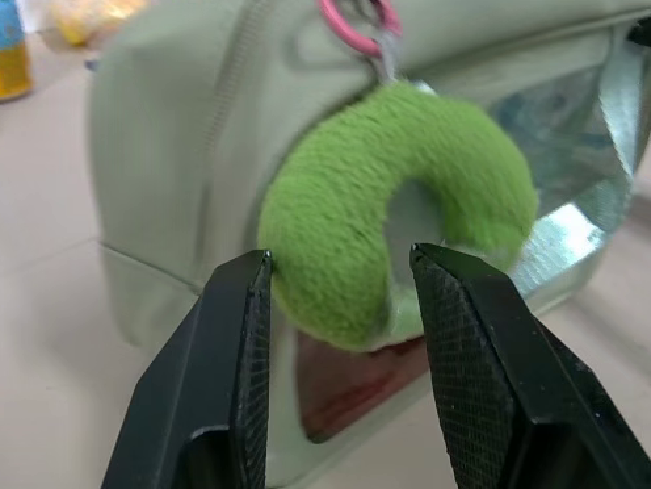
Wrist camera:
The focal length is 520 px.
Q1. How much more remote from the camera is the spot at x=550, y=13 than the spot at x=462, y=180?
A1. About 4.8 cm.

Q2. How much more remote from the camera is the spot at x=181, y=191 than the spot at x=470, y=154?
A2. About 2.0 cm.

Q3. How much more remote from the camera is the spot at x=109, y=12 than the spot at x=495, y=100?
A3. About 34.8 cm.

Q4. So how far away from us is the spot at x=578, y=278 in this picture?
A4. 29.1 cm or so.

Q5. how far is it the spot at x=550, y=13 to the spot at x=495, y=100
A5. I get 3.8 cm.

